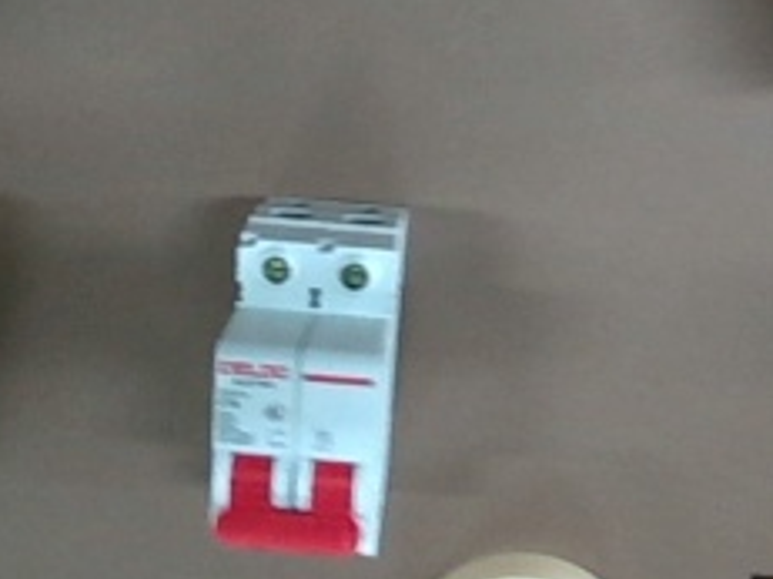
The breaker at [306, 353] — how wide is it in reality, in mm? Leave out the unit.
39
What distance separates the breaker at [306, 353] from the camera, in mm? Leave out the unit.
277
